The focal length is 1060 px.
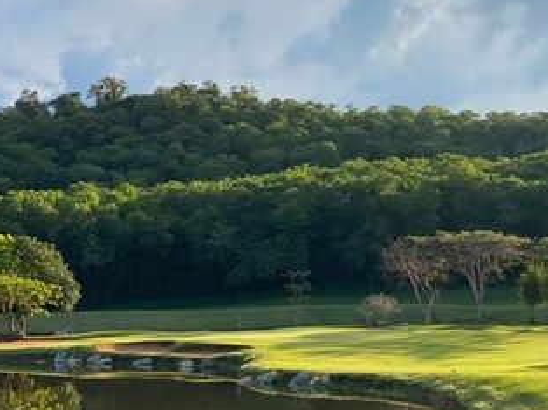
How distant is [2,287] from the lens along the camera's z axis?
7688 centimetres

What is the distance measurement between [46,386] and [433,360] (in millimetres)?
20789

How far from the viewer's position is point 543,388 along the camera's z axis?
119ft

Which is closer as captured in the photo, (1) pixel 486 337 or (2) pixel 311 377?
(2) pixel 311 377

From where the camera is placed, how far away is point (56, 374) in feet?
208

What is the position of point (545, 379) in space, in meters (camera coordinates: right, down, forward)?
(10.00, 6.45, 38.18)

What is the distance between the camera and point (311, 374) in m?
51.3

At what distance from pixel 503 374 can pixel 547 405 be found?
8447 mm

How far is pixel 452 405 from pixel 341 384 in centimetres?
942

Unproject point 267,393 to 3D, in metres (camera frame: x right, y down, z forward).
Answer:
(-0.29, 9.01, 50.51)

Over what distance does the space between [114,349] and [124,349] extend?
67cm

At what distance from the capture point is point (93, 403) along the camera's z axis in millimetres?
50486

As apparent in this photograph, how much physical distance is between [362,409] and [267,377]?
10650 mm

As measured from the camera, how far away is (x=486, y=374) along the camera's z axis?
43.5m

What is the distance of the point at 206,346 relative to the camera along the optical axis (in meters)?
67.8

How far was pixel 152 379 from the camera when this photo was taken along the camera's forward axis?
59.1 meters

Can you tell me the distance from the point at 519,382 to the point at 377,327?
40.4 metres

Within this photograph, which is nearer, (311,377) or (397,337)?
(311,377)

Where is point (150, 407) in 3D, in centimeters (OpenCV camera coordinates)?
(-557, 921, 4852)

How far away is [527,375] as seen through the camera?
132 ft
